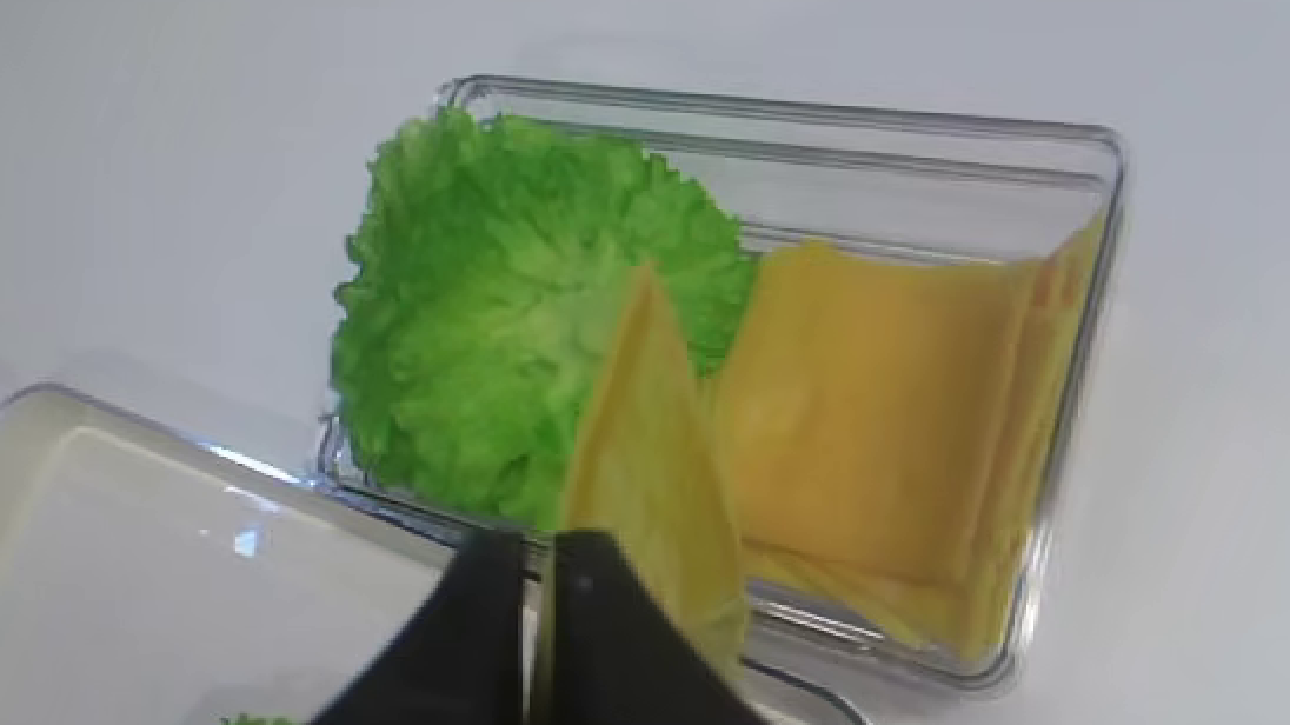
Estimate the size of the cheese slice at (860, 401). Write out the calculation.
True span ≈ 8.6 cm
Opposite edges: (826, 557), (891, 261)
Span in pixels = √((891 − 826)² + (557 − 261)²) = 303 px
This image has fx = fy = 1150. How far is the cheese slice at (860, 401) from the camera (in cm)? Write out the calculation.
Distance from the camera = focal length × true span / span in pixels = 1150 × 8.6 / 303 = 32.6 cm
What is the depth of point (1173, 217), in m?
0.327
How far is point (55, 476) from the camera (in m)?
0.469
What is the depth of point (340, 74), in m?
0.482
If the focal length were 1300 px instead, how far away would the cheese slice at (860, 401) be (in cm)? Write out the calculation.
Distance from the camera = focal length × true span / span in pixels = 1300 × 8.6 / 303 = 36.9 cm
